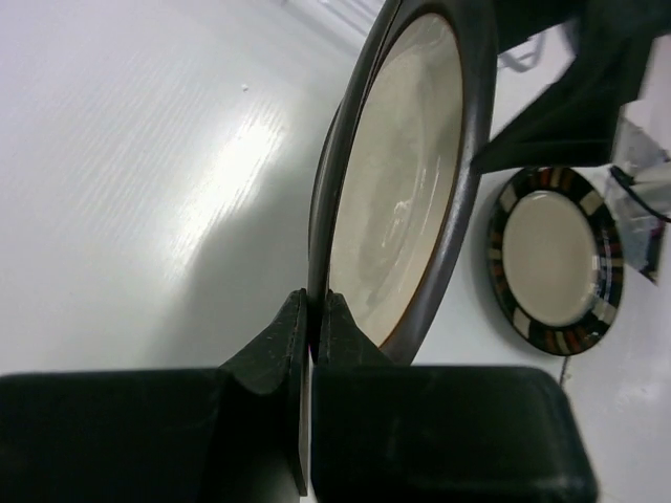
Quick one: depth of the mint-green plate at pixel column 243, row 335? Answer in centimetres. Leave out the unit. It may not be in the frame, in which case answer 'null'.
null
